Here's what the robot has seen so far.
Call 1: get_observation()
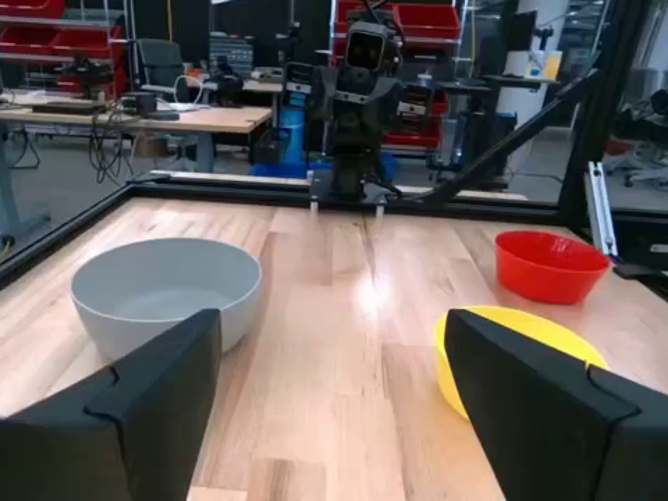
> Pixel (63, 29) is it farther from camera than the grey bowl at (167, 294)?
Yep.
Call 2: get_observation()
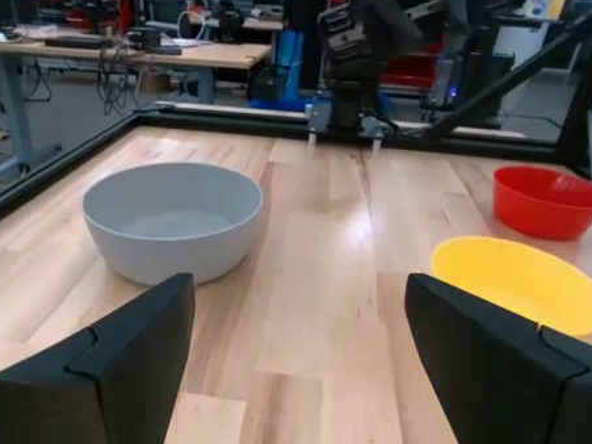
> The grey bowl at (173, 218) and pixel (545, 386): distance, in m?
Roughly 0.41 m.
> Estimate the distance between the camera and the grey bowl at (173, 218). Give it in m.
Roughly 0.44 m.
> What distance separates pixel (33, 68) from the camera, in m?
Roughly 3.74 m.
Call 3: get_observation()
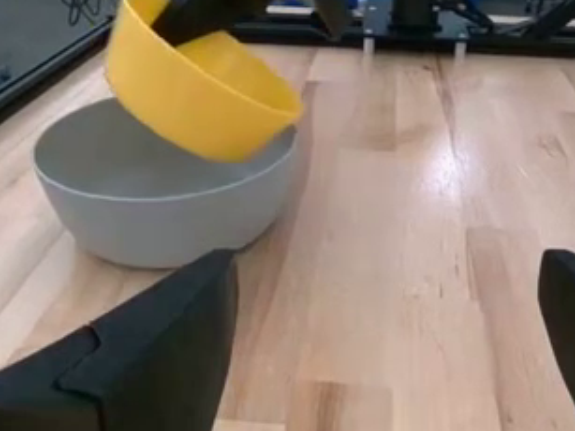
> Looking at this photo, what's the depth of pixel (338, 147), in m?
Roughly 0.49 m.
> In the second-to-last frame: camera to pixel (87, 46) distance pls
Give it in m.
Roughly 1.96 m.
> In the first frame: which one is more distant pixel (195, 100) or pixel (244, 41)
Pixel (244, 41).
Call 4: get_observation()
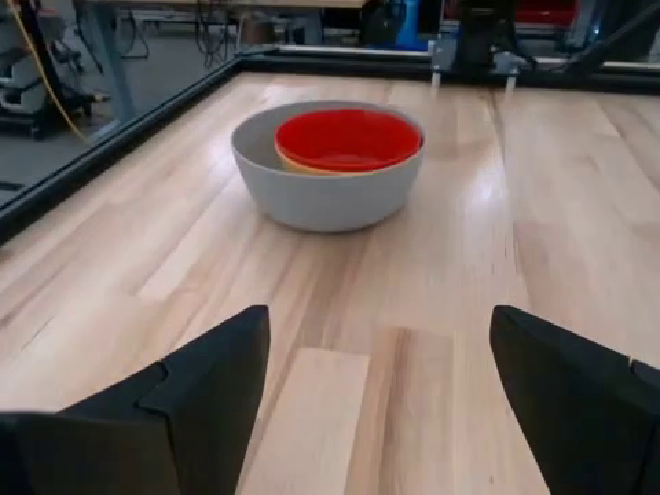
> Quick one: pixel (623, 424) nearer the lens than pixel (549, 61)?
Yep.
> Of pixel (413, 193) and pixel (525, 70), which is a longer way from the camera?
Pixel (525, 70).
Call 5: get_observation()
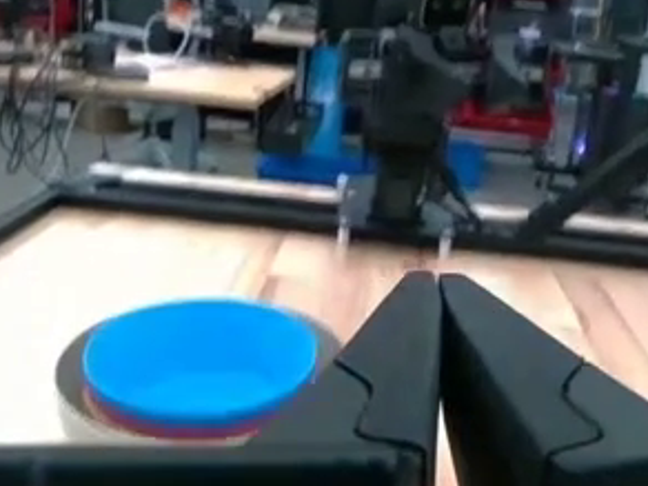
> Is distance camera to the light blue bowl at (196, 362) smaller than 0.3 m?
Nope.
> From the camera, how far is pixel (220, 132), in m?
Roughly 3.83 m.
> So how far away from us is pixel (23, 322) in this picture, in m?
Roughly 0.54 m.
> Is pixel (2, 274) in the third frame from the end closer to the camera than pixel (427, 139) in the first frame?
Yep.
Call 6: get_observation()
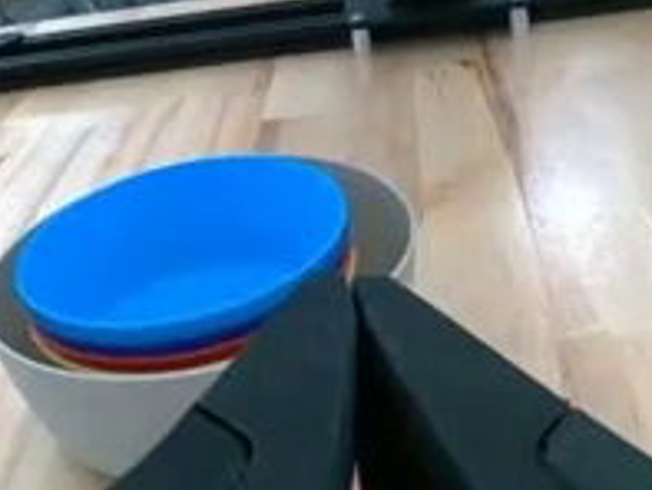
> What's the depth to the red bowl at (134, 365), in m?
Roughly 0.34 m.
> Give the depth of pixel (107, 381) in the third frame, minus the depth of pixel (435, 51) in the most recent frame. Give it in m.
-0.65 m.
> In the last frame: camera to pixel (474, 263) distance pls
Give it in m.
Roughly 0.47 m.
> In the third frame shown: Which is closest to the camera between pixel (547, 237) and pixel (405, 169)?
Pixel (547, 237).
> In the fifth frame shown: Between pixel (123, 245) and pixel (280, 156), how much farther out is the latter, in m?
Roughly 1.76 m.
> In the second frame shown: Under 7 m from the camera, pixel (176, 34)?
Yep.
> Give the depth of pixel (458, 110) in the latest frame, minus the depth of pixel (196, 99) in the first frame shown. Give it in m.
-2.06 m.
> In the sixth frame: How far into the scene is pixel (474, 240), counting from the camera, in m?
Roughly 0.49 m.
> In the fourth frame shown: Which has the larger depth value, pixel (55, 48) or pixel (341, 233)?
Pixel (55, 48).
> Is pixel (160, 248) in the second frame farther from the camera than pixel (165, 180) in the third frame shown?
Nope.
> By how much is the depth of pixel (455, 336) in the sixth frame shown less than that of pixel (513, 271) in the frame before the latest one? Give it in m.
0.63 m.
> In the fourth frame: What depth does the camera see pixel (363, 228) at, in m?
Roughly 0.35 m.
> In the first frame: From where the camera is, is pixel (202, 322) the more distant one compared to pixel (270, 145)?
Nope.
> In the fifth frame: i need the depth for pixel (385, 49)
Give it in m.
Roughly 0.56 m.
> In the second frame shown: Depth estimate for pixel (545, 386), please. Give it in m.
Roughly 0.06 m.
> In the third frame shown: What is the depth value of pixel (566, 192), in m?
Roughly 0.43 m.
